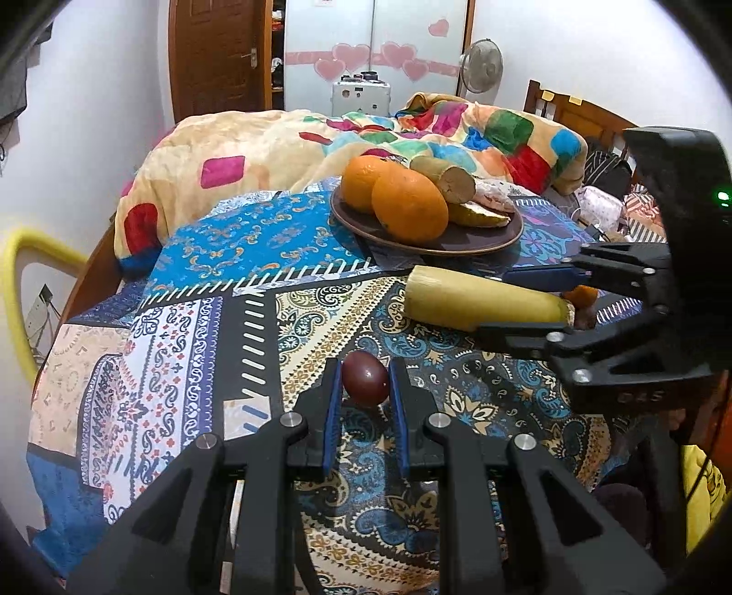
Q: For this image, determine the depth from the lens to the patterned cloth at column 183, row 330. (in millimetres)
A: About 161mm.
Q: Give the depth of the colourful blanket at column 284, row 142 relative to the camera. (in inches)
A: About 20.1in.
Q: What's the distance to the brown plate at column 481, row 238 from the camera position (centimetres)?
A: About 23.8cm.
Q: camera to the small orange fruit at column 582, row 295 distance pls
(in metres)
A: About 0.171m.
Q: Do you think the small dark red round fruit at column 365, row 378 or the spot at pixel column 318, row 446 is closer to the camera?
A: The spot at pixel column 318, row 446.
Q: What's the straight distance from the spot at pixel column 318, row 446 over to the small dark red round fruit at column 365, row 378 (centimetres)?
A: About 4.3cm.
